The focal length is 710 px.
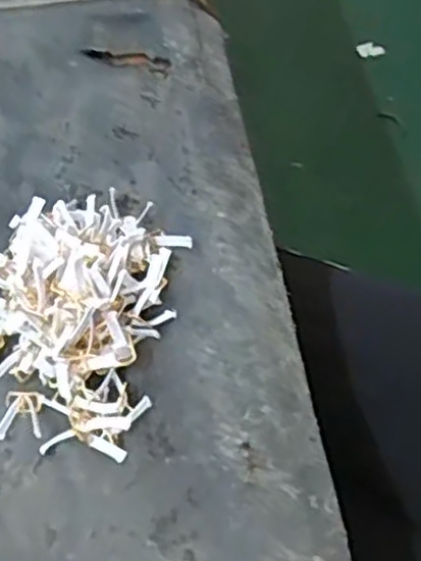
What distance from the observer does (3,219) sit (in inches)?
16.05

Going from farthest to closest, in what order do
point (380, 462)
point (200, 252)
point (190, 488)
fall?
point (380, 462) → point (200, 252) → point (190, 488)

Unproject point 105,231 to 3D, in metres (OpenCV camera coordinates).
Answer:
(-0.059, -0.028, 0.393)

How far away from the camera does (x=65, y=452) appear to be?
0.366 metres

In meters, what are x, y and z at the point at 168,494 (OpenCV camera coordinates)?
(-0.021, 0.100, 0.361)

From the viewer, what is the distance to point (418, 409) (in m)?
0.479

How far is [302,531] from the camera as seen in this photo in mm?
359

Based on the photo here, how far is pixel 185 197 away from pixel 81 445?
15.1 centimetres

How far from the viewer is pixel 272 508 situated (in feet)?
1.186

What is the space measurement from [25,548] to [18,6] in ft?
1.069

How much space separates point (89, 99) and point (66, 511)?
0.238 m

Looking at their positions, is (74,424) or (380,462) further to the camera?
(380,462)

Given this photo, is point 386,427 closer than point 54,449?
No

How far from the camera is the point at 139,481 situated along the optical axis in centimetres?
36.2

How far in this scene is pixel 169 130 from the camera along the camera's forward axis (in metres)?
0.440

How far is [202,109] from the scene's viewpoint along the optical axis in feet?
1.449

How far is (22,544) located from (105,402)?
73 millimetres

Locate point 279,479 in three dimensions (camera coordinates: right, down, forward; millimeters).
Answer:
(32, 93, 366)

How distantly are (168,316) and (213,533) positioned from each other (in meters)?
0.105

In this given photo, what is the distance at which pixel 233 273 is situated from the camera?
0.402 meters

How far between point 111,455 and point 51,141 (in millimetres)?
185

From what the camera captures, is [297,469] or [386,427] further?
[386,427]

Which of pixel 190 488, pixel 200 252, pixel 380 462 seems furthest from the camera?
pixel 380 462
